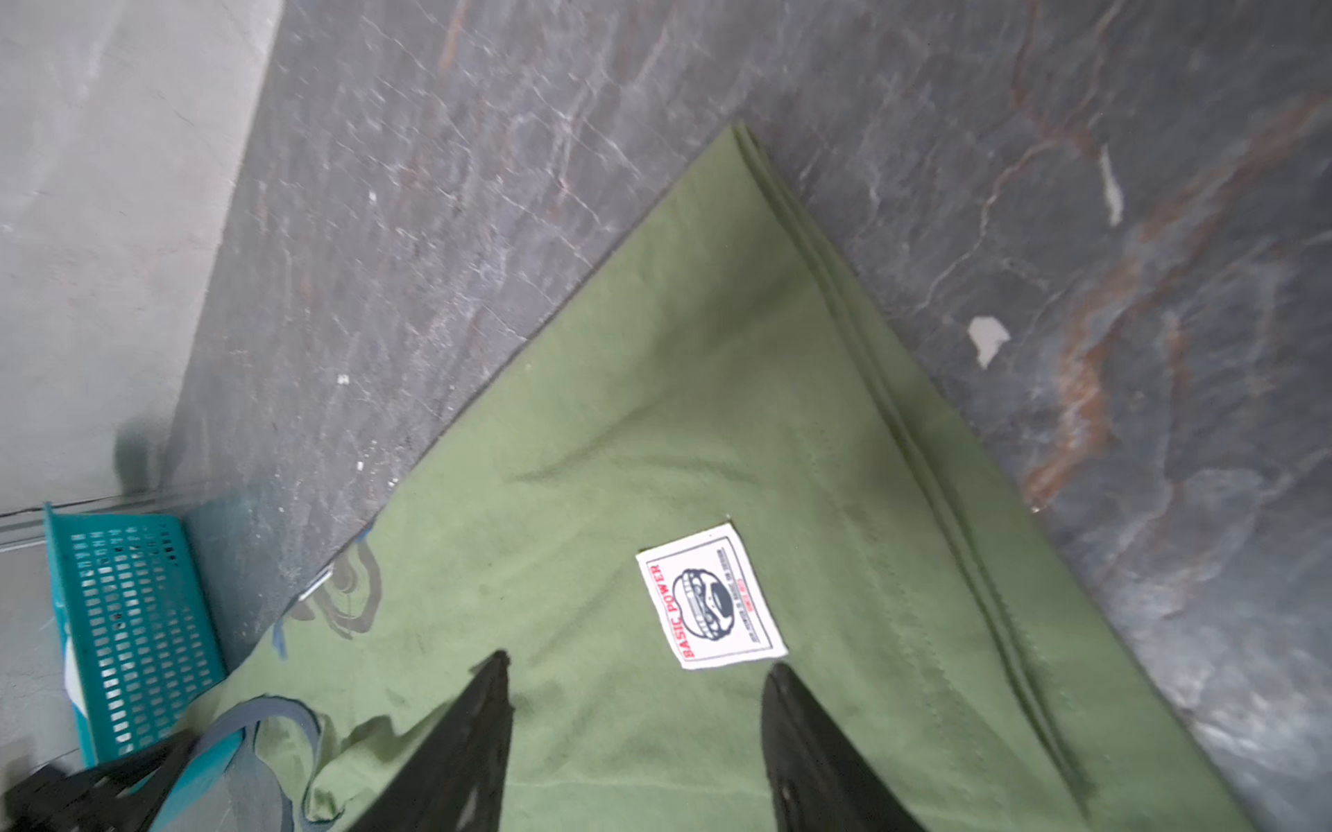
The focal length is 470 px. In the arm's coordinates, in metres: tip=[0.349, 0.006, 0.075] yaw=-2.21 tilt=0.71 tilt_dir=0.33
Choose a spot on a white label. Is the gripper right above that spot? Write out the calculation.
White label: pixel (719, 625)
Spot straight below the gripper: (765, 575)
Error right in the image ≈ -0.015 m
Error up in the image ≈ -0.020 m
Image right, in the arm's axes = (cos(yaw), sin(yaw)) = (cos(-2.21), sin(-2.21)) = (-0.597, -0.803)
Image up, in the arm's axes = (-sin(yaw), cos(yaw)) = (0.803, -0.597)
Move = error right × image right + error up × image up = -0.015 × (-0.597, -0.803) + (-0.020) × (0.803, -0.597) = (-0.007, 0.024) m
New position = tip + move = (0.349, 0.006) + (-0.007, 0.024) = (0.342, 0.030) m
Distance to move = √((-0.007)² + 0.024²) = 0.025 m
Lined up (within 0.02 m)? 0.025 ≥ 0.02, so no
